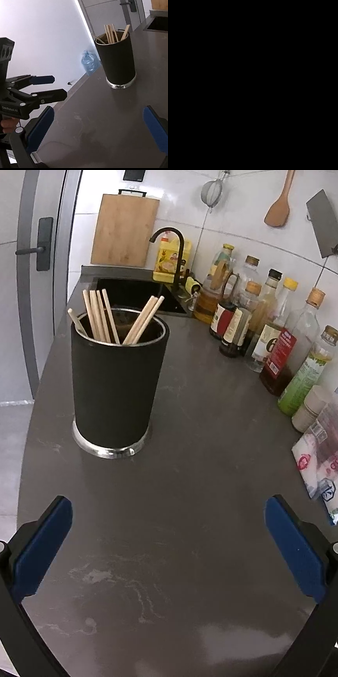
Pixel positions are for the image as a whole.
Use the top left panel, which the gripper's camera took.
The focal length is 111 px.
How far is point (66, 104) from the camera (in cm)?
39.5
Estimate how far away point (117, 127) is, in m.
0.27
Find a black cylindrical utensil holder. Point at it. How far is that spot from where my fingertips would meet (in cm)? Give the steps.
Where the fingertips would meet: pixel (98, 107), depth ≈ 12.9 cm
Black cylindrical utensil holder: pixel (116, 61), depth ≈ 30.9 cm
Forward = object depth − fingertip depth = 30.9 − 12.9 = 18.0 cm
Right of the fingertips ≈ 5.1 cm
Down from the fingertips ≈ -8.0 cm
Total distance = √(forward² + right² + down²) = √(18.0² + 5.1² + (-8.0)²) = 20.3 cm
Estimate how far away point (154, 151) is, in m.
0.19
